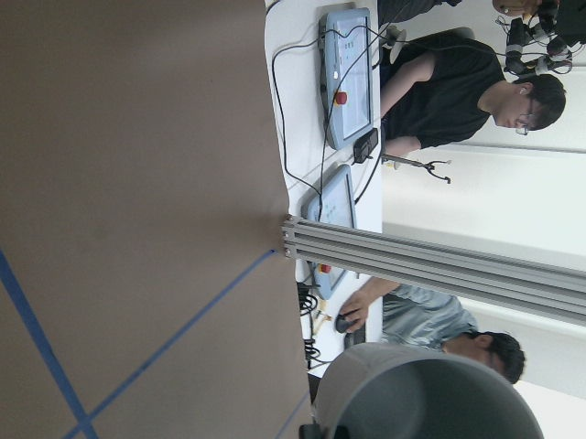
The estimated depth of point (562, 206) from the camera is 2.306 meters.
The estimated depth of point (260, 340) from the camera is 0.695 meters.
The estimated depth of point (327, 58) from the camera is 0.890 meters.
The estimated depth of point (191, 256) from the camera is 0.523 meters.
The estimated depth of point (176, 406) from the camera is 0.546 meters.
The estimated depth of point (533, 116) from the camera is 1.573 meters.
